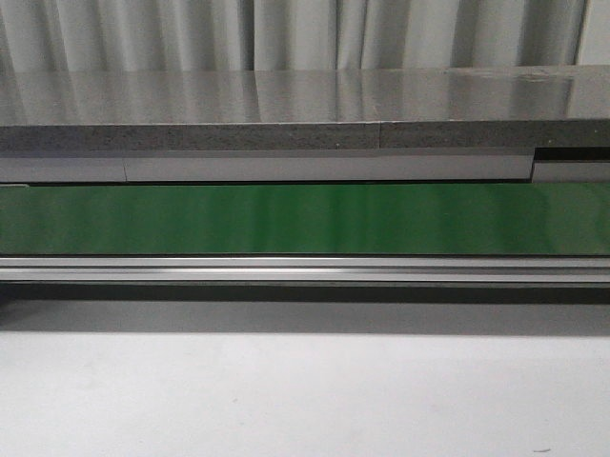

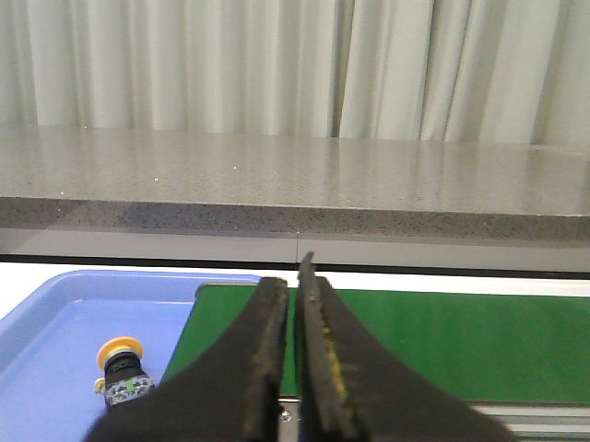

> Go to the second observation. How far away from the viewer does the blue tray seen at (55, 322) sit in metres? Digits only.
0.489
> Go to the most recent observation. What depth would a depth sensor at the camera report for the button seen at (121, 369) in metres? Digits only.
0.379
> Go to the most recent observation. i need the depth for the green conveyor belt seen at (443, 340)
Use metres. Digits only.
0.376
